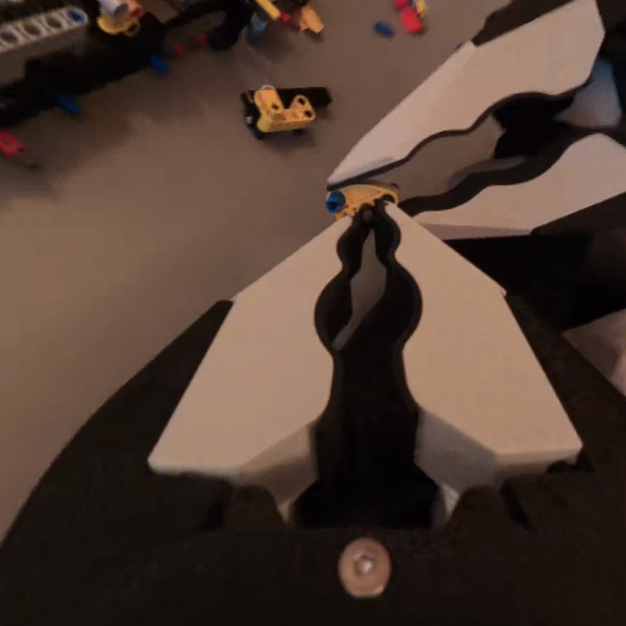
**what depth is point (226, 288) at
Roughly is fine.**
0.20 meters

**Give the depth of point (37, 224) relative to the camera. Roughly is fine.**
0.18 meters

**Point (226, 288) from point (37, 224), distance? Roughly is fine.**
0.07 meters

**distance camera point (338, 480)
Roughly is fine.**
0.17 meters

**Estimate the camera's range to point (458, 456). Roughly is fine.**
0.07 meters

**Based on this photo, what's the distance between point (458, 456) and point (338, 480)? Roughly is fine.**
0.11 meters

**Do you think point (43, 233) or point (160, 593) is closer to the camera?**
Point (160, 593)

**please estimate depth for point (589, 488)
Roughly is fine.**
0.06 meters

